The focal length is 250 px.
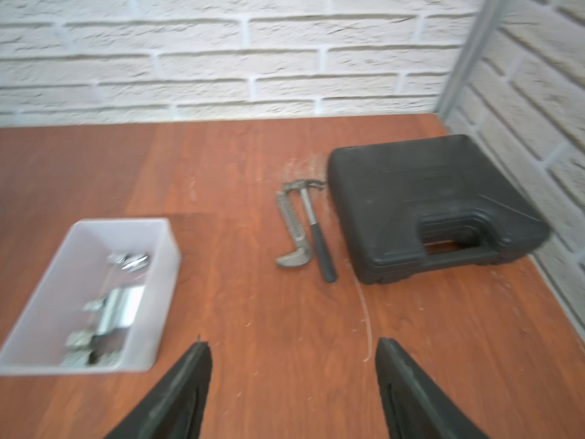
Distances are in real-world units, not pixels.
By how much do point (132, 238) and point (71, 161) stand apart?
0.30 metres

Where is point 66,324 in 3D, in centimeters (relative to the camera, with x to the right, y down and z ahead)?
(-24.7, 10.7, 27.5)

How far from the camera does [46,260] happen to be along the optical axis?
0.34 m

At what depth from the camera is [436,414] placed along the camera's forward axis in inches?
2.40

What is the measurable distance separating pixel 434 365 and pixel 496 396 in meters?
0.07

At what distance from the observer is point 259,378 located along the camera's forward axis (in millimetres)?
267

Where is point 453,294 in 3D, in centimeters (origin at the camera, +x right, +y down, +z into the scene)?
(21.5, 9.3, 32.6)

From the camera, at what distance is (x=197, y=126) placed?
0.53 m

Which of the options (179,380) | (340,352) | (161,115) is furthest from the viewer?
(161,115)

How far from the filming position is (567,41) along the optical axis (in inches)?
12.22

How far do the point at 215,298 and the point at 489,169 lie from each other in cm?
44.1

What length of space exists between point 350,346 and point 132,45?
587mm

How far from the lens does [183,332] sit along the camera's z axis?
11.49 inches

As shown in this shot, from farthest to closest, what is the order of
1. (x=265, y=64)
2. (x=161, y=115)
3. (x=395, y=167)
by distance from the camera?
(x=161, y=115), (x=265, y=64), (x=395, y=167)

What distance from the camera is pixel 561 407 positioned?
264 mm

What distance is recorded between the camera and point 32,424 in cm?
24.9

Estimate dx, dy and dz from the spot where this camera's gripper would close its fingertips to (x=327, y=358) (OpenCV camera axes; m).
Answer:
(0.037, 0.096, 0.181)

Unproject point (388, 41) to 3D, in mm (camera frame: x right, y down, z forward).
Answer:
(188, -325, 475)

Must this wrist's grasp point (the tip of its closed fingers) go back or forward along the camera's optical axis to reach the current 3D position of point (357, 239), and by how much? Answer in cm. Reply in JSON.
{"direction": "forward", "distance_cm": 19.8}

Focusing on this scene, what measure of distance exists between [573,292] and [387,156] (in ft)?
0.94

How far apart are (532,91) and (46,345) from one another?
2.220ft

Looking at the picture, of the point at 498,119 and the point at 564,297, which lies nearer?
the point at 564,297

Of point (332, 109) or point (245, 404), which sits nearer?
point (245, 404)

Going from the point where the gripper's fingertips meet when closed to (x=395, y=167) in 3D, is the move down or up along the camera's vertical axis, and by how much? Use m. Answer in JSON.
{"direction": "up", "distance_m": 0.122}

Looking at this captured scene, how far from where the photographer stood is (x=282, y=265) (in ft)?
1.07

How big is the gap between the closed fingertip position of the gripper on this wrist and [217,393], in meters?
0.22

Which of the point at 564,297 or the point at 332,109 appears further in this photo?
the point at 332,109
